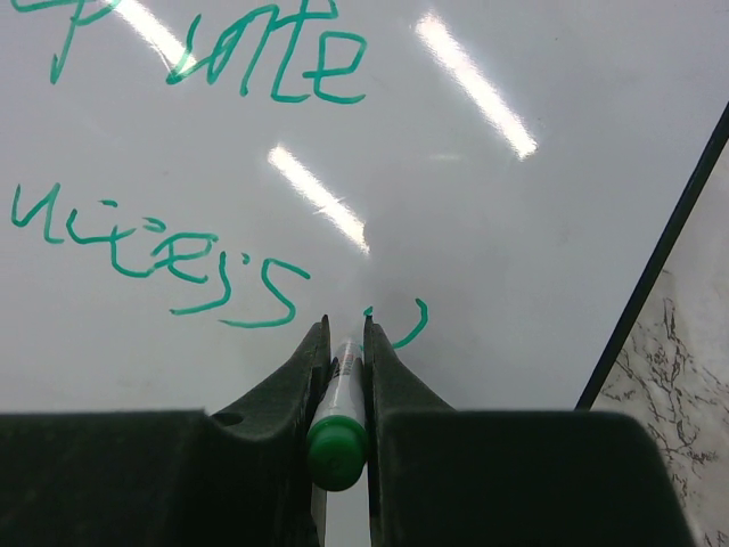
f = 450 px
1. The spot at pixel (285, 66) closer than 10 inches to the lens? Return a boolean.
True
2. The spot at pixel (656, 391) closer than 4 inches to the lens? Return a boolean.
False
3. The spot at pixel (203, 341) closer than 20 inches to the lens? Return a boolean.
True
